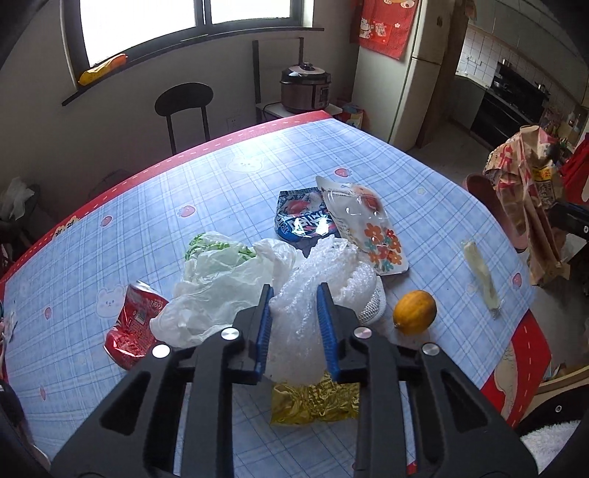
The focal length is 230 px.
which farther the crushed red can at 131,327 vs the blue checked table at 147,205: the blue checked table
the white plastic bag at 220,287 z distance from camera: 15.0 centimetres
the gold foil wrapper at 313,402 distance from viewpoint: 17.4 centimetres
